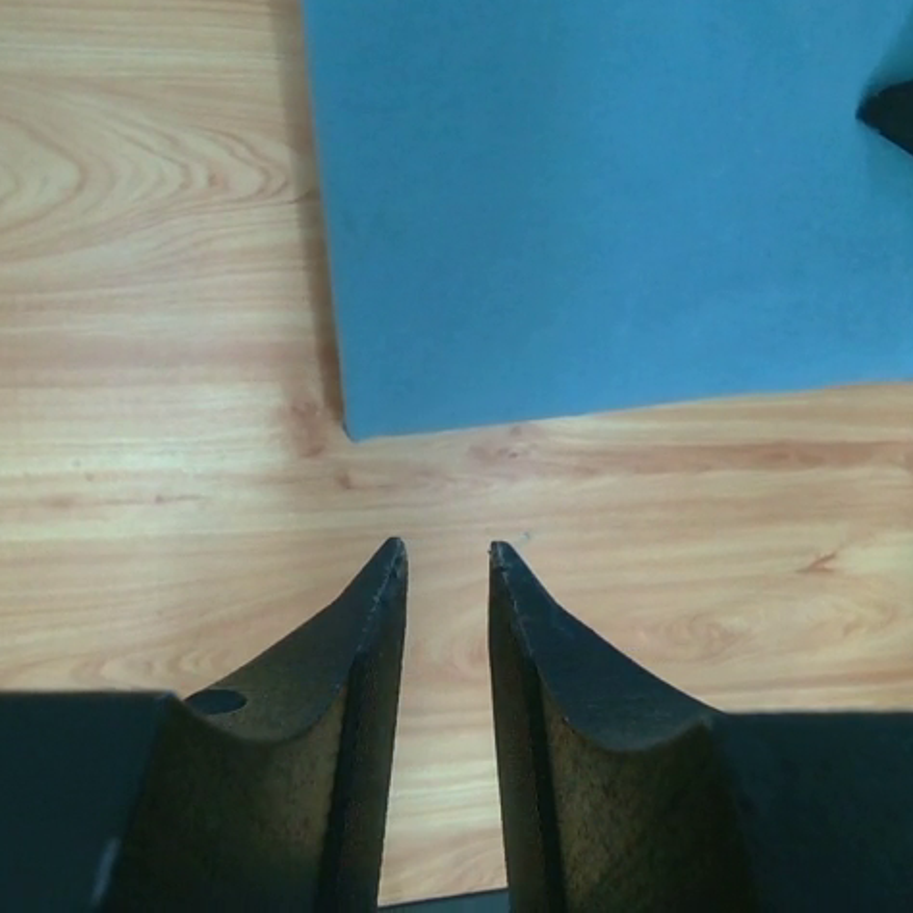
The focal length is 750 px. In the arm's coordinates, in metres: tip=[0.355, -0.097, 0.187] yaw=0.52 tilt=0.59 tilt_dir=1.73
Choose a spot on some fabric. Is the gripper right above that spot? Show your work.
Fabric: pixel (607, 199)
Spot straight below the gripper: (359, 384)
Error right in the image: about 0.098 m
Error up in the image: about 0.070 m
Image right, in the arm's axes = (cos(yaw), sin(yaw)) = (cos(0.52), sin(0.52)) = (0.868, 0.497)
Image up, in the arm's axes = (-sin(yaw), cos(yaw)) = (-0.497, 0.868)
Move = error right * image right + error up * image up = 0.098 * (0.868, 0.497) + 0.070 * (-0.497, 0.868) = (0.050, 0.109) m
New position = tip + move = (0.355, -0.097) + (0.050, 0.109) = (0.405, 0.012) m
Distance to move = sqrt(0.050^2 + 0.109^2) = 0.120 m
Lined up (within 0.02 m)? 0.120 >= 0.02, so no
